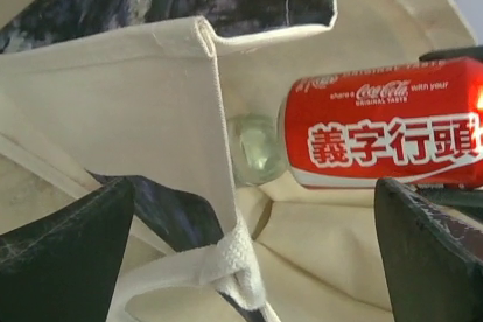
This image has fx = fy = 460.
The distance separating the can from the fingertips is 9.2 cm.
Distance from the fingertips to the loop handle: 3.6 cm.
